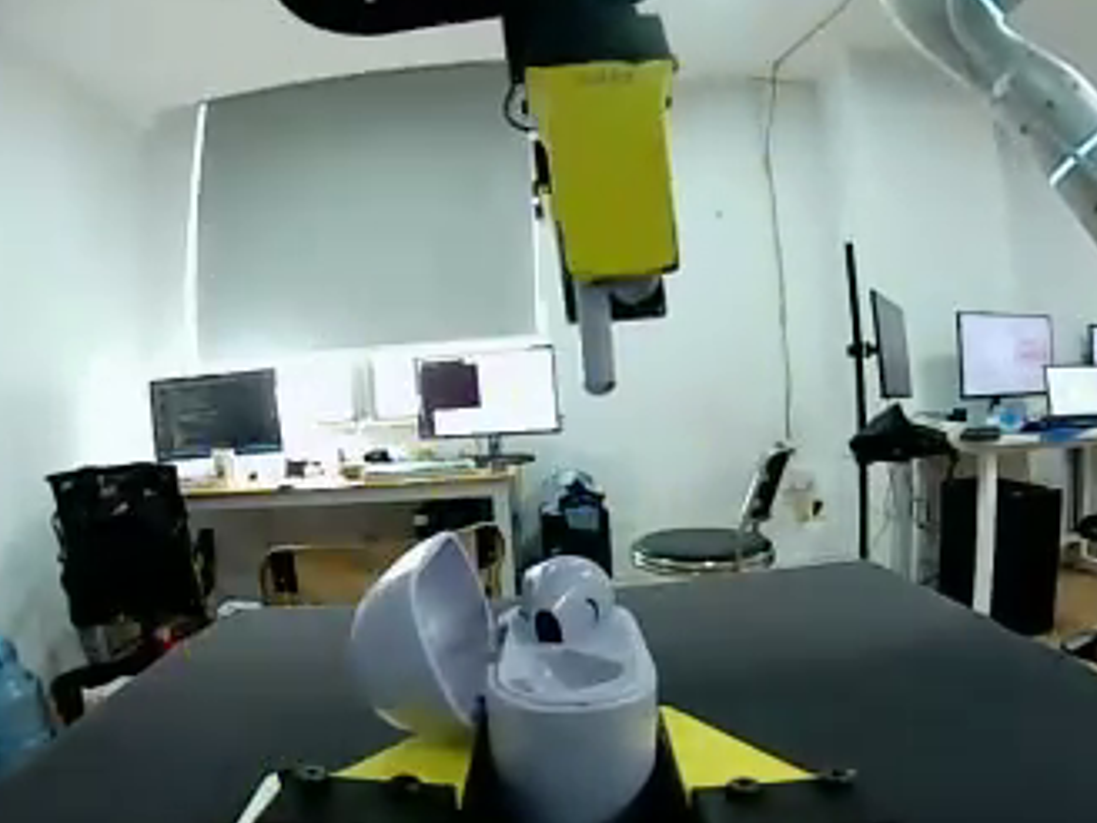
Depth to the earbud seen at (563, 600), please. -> Close to 10.5 cm.
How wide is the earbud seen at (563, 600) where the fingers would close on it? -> Looks like 1.4 cm.
